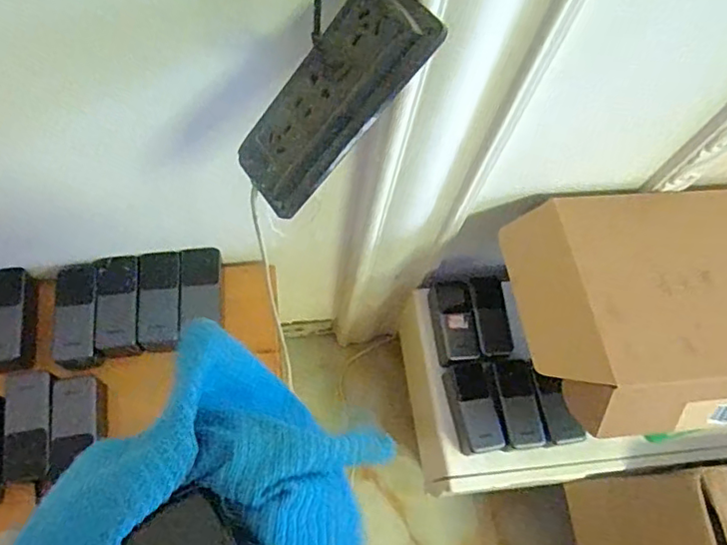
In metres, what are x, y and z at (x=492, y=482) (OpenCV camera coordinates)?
(0.194, 0.320, 0.894)

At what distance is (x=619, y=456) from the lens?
935 mm

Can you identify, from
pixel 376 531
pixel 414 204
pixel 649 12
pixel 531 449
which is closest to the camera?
pixel 649 12

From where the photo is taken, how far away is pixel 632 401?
0.693m

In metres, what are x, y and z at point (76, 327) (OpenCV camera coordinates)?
(-0.378, 0.073, 0.726)

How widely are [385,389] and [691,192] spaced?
674 mm

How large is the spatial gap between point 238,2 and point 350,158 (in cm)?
24.4

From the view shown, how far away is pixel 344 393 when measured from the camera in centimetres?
120.1

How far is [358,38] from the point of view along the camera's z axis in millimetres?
403

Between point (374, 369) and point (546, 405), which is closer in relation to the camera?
point (546, 405)

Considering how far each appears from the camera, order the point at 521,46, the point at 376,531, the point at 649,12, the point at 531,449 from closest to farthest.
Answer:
the point at 521,46 → the point at 649,12 → the point at 531,449 → the point at 376,531

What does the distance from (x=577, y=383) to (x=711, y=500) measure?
323 millimetres

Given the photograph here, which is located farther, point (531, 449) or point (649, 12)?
point (531, 449)

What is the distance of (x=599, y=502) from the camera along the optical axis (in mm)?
941

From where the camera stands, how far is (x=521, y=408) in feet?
2.868

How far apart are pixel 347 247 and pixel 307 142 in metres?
0.433

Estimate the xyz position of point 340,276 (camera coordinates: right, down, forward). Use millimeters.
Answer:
(-41, 7, 956)

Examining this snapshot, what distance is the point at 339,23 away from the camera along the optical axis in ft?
1.347

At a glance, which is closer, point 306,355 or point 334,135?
point 334,135

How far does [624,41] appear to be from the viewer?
2.082ft

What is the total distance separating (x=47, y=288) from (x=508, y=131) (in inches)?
24.76

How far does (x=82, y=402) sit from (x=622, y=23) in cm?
76.2

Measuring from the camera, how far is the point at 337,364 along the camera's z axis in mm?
1222
